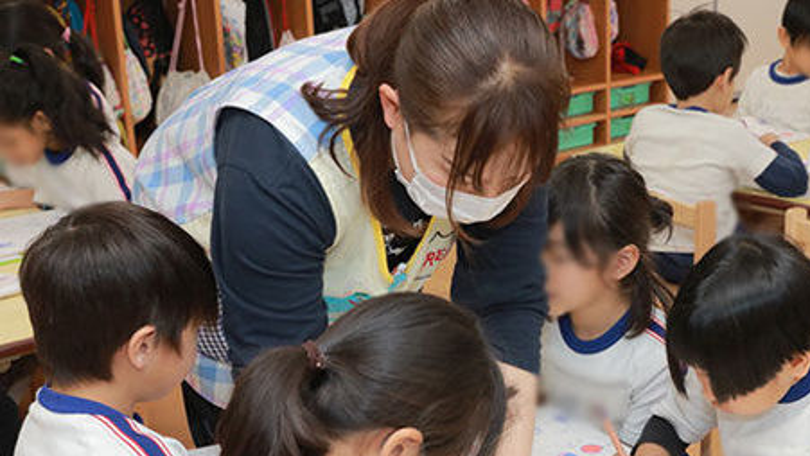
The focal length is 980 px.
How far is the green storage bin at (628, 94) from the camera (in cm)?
518.8
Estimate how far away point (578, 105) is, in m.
5.016
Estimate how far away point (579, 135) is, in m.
5.053
